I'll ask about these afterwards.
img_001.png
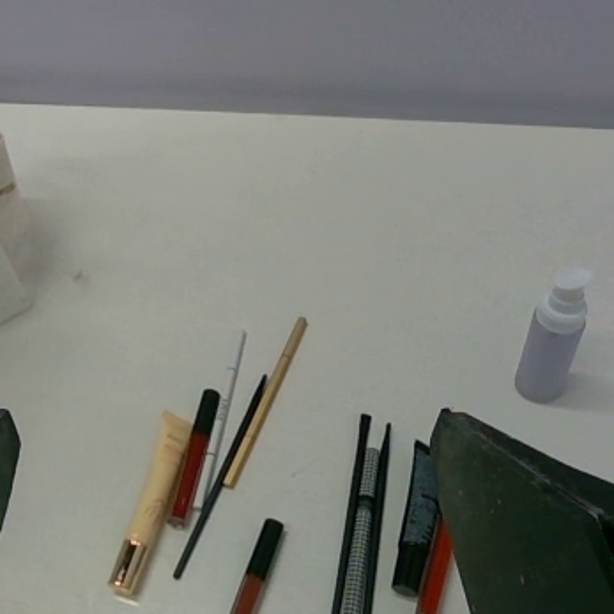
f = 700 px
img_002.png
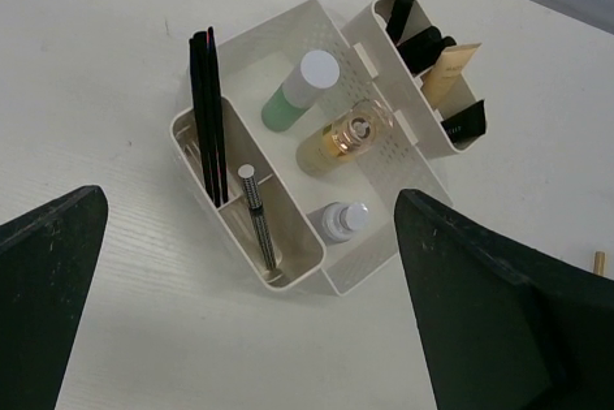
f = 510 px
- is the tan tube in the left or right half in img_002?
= right
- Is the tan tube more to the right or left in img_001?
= left
